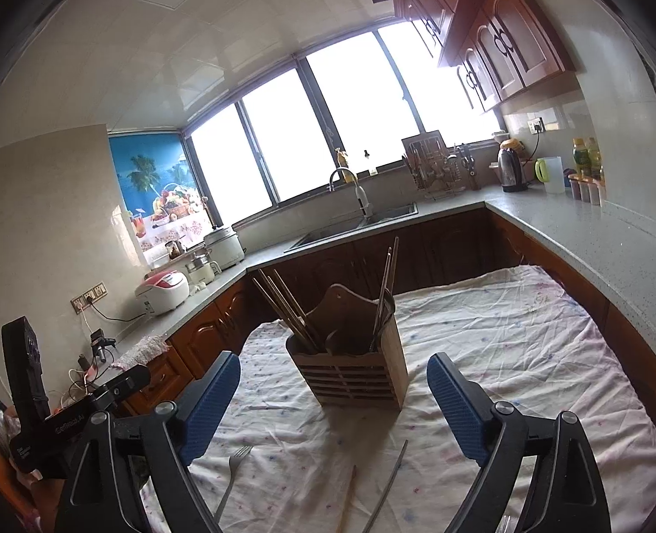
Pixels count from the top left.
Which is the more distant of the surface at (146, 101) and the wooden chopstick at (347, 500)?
It would be the surface at (146, 101).
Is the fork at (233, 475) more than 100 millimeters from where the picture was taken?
yes
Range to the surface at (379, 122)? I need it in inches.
The depth is 68 inches.
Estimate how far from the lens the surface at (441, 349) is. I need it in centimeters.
Maybe 41 centimeters.
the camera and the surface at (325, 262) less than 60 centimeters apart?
no
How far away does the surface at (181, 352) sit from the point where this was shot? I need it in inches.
Estimated at 41 inches.
